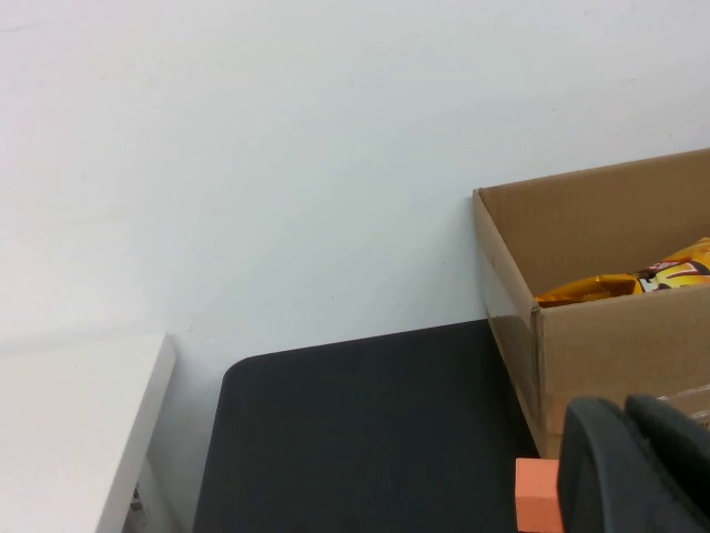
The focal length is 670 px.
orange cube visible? Yep.
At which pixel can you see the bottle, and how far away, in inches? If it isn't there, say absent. absent
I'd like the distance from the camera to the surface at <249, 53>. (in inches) 23.0
